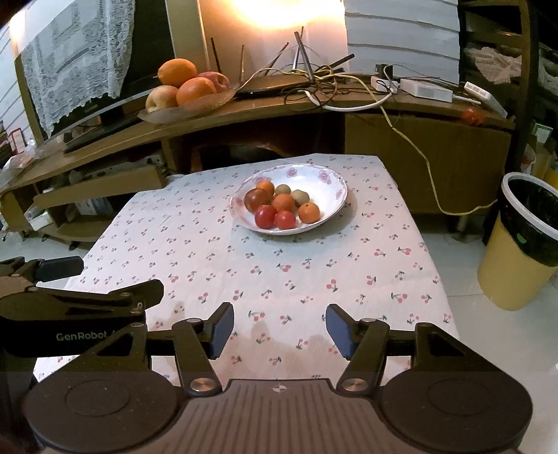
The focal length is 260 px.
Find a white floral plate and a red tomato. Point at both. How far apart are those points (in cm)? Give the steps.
White floral plate: pixel (324, 185), depth ≈ 41.6 cm
Red tomato: pixel (264, 216), depth ≈ 35.6 cm
Offset in the image plane ≈ 11.2 cm
Depth offset = 41.6 − 35.6 = 6.0 cm
Straight-line distance = √(offset in the image plane² + depth offset²) = √(11.2² + 6.0²) = 12.7 cm
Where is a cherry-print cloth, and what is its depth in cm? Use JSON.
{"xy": [369, 262], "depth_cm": 30.3}
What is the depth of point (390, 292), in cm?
26.7
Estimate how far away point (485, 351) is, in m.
0.420
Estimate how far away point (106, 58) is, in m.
0.499
